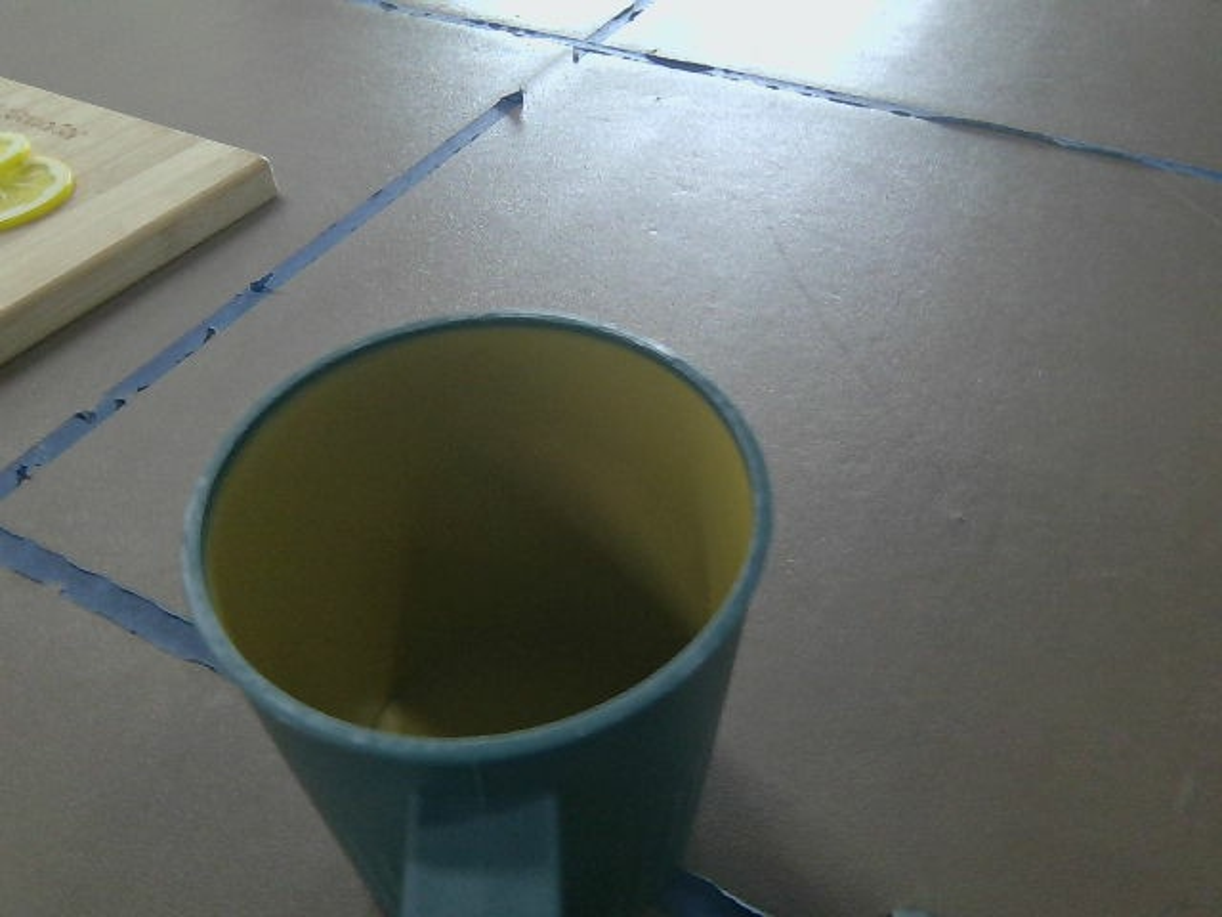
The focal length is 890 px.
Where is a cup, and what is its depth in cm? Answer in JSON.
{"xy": [472, 553], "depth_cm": 18.8}
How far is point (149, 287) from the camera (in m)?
0.33
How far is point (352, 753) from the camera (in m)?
0.11
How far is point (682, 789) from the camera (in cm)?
14.5
